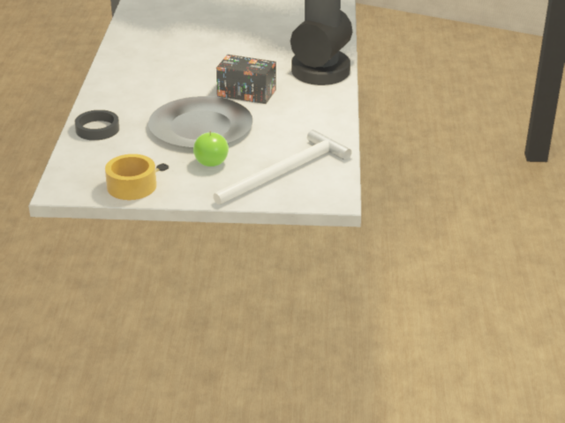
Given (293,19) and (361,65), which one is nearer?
(293,19)

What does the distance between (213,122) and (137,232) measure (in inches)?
48.51

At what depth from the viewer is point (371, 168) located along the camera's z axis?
3.830 m

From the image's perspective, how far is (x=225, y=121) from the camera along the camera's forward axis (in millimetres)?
2339

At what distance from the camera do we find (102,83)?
8.191 feet

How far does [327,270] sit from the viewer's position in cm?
332.4

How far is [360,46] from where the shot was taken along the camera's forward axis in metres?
4.693

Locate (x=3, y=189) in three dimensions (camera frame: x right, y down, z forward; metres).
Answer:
(-0.990, -0.077, 3.701)

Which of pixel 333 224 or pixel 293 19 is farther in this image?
pixel 293 19

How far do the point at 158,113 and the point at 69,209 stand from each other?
0.384 m

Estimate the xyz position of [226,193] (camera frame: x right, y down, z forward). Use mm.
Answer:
(-111, -36, 2061)

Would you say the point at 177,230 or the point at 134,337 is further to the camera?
the point at 177,230

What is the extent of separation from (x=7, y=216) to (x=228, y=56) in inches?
56.46

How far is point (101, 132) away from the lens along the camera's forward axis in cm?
226.5

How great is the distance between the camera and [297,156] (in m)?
2.174

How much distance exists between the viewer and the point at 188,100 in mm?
2398

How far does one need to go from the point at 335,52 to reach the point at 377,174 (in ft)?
4.499
